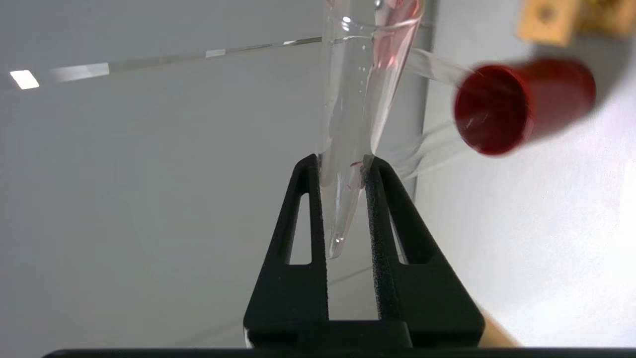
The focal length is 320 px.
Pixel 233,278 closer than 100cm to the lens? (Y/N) Y
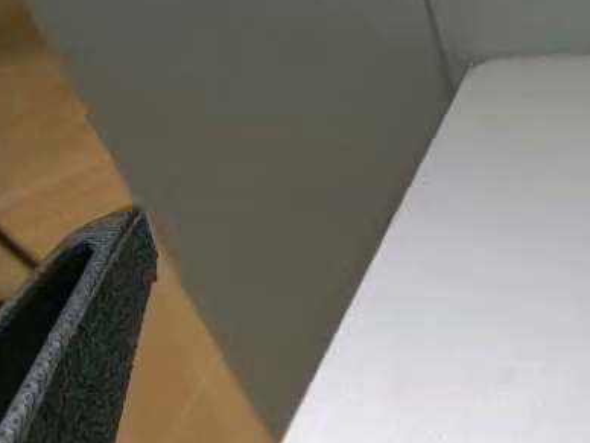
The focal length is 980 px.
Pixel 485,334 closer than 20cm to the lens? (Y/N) N
